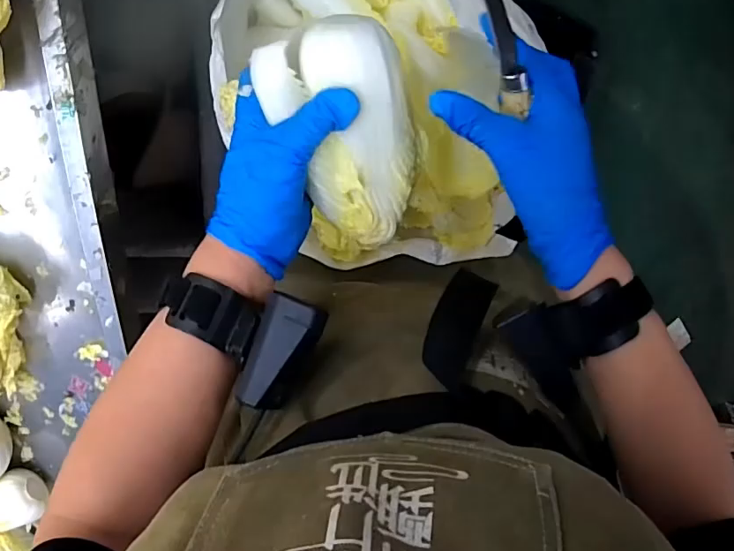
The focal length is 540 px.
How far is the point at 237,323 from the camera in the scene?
31.8 centimetres

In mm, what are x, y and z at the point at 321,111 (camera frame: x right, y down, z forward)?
(-22, -94, 302)

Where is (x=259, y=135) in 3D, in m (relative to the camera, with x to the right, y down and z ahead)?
(-0.062, -0.086, 0.321)

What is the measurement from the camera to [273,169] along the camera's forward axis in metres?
0.311

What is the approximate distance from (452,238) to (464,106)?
0.884ft

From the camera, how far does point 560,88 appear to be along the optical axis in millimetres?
319

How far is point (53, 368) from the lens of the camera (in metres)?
0.461

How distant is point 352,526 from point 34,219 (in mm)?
378

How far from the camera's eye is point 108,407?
288 millimetres

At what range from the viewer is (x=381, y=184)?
342 millimetres

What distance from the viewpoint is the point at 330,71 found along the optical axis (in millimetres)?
301

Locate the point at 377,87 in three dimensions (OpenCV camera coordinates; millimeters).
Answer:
(11, -109, 304)

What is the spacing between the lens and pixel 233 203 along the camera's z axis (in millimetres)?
318

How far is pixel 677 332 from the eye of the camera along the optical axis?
1.364 meters
